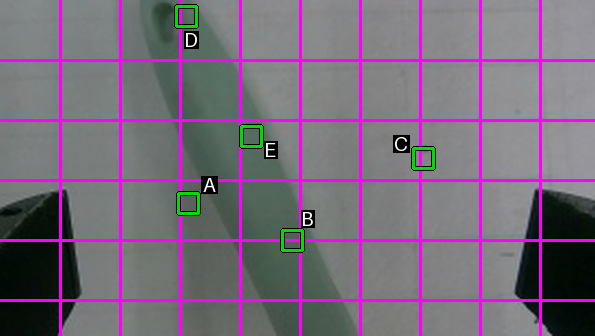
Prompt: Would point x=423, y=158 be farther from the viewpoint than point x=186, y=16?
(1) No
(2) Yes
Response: (2) Yes

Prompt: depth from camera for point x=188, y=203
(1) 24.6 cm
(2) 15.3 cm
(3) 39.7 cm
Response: (2) 15.3 cm

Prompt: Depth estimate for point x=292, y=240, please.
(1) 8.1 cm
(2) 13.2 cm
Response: (2) 13.2 cm

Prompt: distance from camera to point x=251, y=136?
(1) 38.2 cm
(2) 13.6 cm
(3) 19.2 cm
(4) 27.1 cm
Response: (2) 13.6 cm

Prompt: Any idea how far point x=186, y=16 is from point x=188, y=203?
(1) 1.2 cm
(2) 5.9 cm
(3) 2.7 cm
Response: (2) 5.9 cm

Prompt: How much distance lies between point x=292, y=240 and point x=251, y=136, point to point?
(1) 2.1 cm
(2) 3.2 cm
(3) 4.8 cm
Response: (2) 3.2 cm

